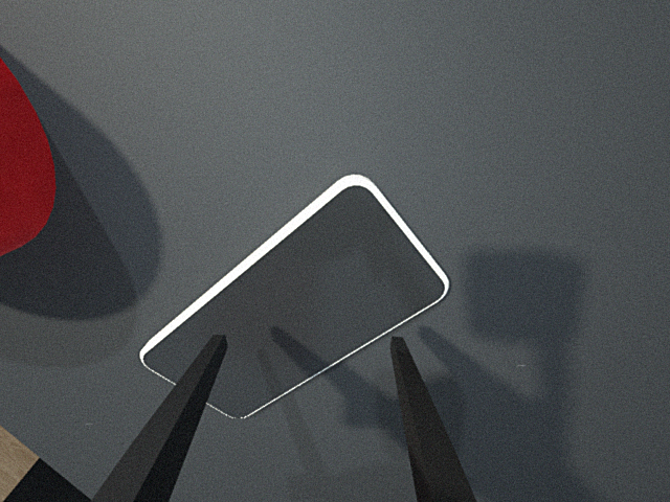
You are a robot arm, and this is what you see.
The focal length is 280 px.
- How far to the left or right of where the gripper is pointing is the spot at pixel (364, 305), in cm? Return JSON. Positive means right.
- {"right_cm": 2.3}
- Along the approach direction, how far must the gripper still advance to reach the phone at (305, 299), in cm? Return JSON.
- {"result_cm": 2.2}
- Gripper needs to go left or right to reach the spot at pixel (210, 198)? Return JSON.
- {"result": "left"}
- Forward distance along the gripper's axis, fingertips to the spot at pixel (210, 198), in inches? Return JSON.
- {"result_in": 1.2}
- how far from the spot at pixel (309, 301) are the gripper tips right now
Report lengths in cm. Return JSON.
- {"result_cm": 2.2}
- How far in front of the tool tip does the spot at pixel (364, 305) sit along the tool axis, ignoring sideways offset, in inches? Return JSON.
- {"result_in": 0.9}
